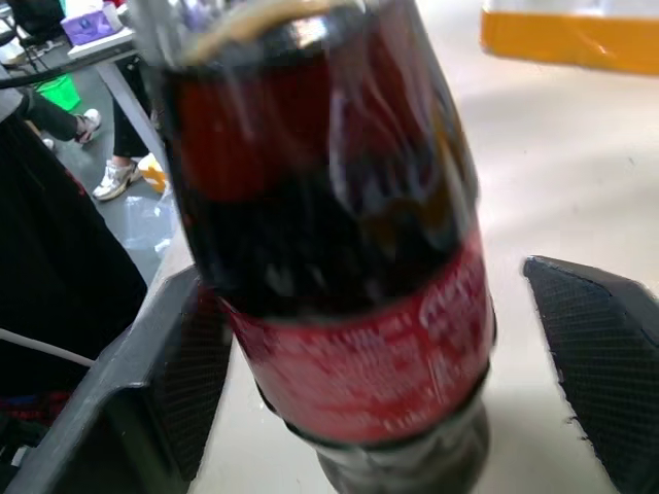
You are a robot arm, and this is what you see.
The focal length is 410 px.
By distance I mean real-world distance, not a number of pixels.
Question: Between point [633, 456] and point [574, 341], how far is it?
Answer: Approximately 0.021 m.

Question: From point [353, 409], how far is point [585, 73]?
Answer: Best guess: 0.323 m.

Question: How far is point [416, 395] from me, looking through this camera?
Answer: 0.068 m or so.

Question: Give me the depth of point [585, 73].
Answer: That's 0.288 m.

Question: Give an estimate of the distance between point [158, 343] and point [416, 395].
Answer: ~0.043 m

